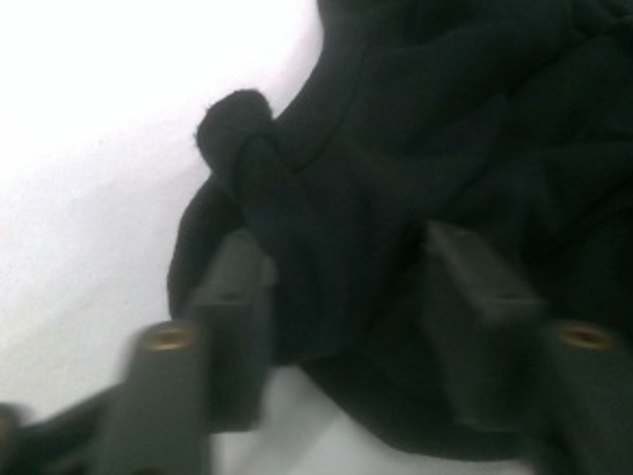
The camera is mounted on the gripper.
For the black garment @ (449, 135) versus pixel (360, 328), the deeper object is the black garment @ (449, 135).
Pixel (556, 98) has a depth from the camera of 17.6 centimetres.
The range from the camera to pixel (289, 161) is 14.1 centimetres.
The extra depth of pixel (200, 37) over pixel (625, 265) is 3.7 centimetres.
